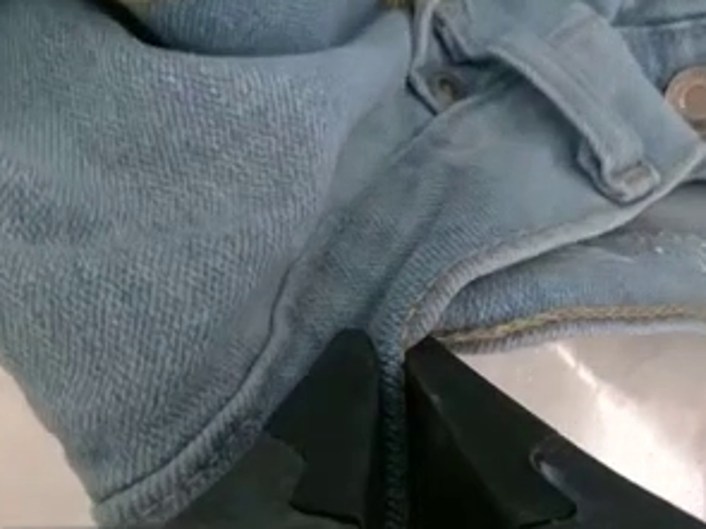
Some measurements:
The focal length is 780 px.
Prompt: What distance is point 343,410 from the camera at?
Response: 80 mm

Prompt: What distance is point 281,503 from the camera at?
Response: 62 mm

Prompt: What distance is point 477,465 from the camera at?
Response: 69 mm

